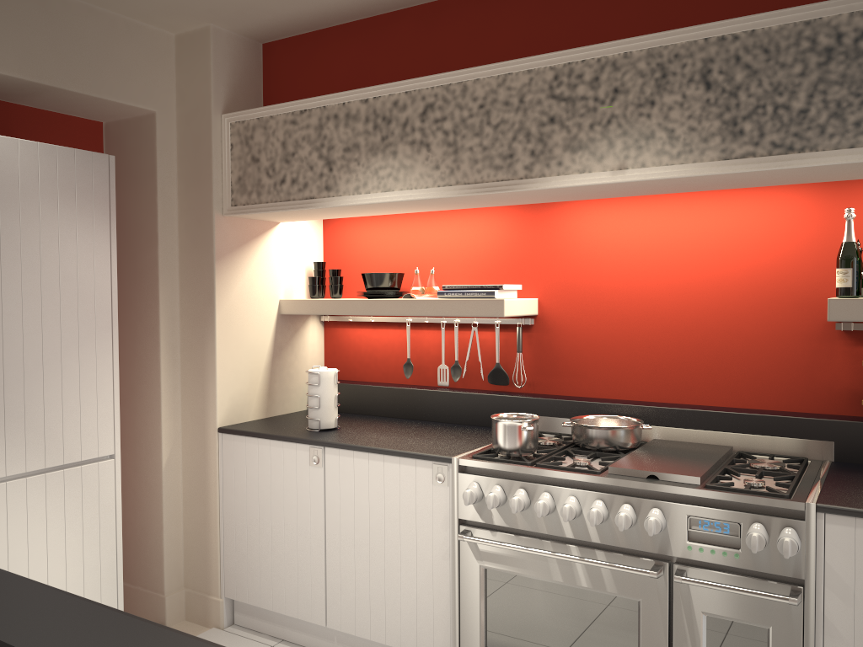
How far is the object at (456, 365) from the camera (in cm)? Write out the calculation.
Edges: (456, 319), (456, 381)
True size ≈ 32.7 cm
Apparent size = 381 - 319 = 62 px
Focal length ≈ 750 px
Distance = focal length × true size / apparent size = 750 × 32.7 / 62 = 395.6 cm
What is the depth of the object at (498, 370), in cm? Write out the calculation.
Edges: (498, 321), (498, 385)
True size ≈ 32.4 cm
Apparent size = 385 - 321 = 64 px
Distance = focal length × true size / apparent size = 750 × 32.4 / 64 = 379.7 cm
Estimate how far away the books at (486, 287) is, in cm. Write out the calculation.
Edges: (442, 286), (522, 287)
True size ≈ 39.0 cm
Apparent size = √((522 - 442)² + (287 - 286)²) = 80 px
Distance = focal length × true size / apparent size = 750 × 39.0 / 80 = 365.6 cm
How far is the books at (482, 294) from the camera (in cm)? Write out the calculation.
Edges: (437, 293), (517, 293)
True size ≈ 39.1 cm
Apparent size = 517 - 437 = 80 px
Distance = focal length × true size / apparent size = 750 × 39.1 / 80 = 366.6 cm
